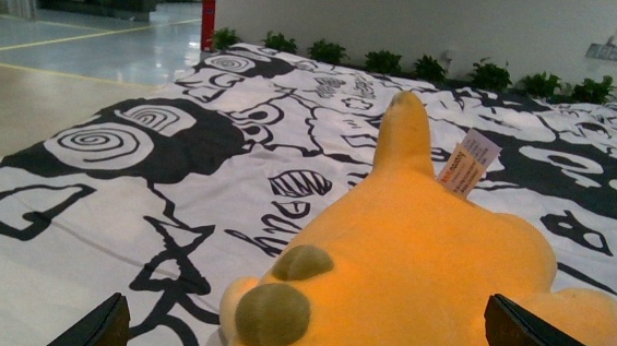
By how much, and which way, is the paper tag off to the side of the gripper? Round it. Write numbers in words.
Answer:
right by ten centimetres
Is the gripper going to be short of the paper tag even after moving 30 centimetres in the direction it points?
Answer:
no
